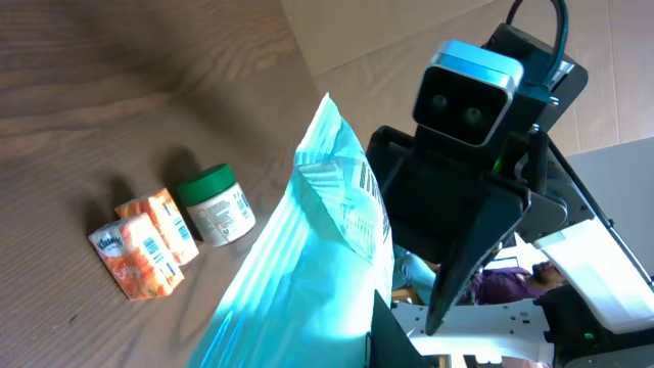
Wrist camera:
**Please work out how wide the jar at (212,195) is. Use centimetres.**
Around 6.3 cm.

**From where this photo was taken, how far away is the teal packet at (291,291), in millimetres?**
Around 68 mm.

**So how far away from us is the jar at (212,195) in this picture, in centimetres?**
Around 37.0 cm.

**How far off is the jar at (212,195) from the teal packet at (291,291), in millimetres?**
Around 326 mm.

